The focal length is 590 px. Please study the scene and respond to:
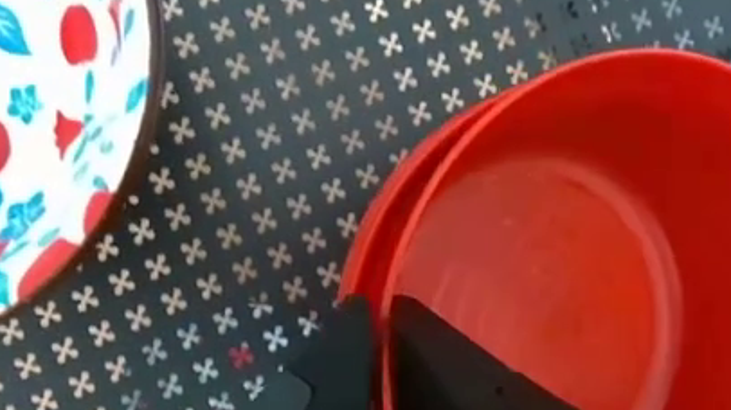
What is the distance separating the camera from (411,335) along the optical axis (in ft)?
0.290

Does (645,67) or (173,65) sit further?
(173,65)

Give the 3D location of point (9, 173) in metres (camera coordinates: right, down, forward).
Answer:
(-0.087, -0.008, 0.137)

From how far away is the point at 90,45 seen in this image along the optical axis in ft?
0.435

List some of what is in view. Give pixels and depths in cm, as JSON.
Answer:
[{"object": "top red bowl", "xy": [614, 254], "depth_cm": 16.2}]

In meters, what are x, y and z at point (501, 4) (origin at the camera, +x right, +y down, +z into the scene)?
(0.043, -0.065, 0.196)

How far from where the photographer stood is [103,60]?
0.127 metres

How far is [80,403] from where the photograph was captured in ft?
0.545

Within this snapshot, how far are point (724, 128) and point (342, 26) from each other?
4.24 inches

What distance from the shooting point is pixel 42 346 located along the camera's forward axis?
16.4 cm

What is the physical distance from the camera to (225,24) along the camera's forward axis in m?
0.179

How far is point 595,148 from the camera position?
0.153 m

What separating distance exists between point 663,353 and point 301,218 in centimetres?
11.0

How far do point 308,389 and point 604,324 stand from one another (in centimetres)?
11.8

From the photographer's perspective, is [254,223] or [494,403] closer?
[494,403]

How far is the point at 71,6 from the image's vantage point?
0.438 feet

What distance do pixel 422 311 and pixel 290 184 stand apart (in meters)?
0.093

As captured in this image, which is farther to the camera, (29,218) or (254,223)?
(254,223)
